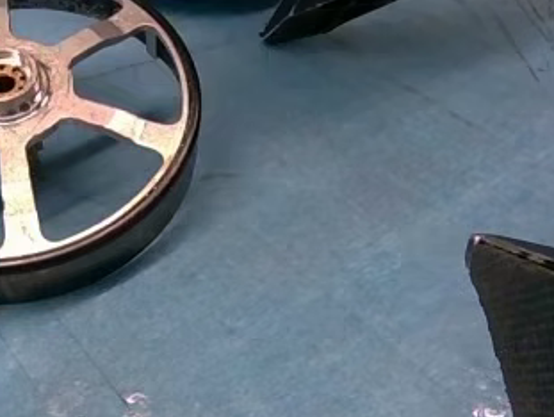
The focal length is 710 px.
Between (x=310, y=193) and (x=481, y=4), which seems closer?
(x=310, y=193)

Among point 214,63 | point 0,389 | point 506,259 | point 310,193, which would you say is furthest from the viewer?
point 214,63

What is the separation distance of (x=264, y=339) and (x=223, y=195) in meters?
0.04

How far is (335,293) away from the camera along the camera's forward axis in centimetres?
14.7

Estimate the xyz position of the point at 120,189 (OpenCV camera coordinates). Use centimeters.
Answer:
(-3.8, -0.4, 16.7)

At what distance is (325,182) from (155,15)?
57 millimetres

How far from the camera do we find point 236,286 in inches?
5.77

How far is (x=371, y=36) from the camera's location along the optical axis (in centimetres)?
22.3

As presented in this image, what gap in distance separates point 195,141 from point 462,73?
0.10m

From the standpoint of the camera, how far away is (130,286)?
0.14 metres

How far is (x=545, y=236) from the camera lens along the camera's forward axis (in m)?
0.16

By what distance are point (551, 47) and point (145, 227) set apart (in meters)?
0.14

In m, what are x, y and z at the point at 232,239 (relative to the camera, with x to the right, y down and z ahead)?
(-0.010, 0.007, 0.156)

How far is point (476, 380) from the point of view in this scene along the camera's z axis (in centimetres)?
13.4

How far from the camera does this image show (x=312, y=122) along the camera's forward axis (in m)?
0.19

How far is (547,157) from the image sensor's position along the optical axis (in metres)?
0.18

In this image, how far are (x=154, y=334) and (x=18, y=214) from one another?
0.117ft

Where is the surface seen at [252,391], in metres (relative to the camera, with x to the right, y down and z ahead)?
(-0.005, 0.033, 0.129)

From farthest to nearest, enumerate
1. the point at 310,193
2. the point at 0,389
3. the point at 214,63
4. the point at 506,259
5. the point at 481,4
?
the point at 481,4
the point at 214,63
the point at 310,193
the point at 0,389
the point at 506,259

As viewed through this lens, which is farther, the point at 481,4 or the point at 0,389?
the point at 481,4

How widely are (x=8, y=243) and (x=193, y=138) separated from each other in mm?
44

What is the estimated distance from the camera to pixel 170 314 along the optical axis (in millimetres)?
140

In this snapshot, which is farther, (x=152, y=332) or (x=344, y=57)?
(x=344, y=57)
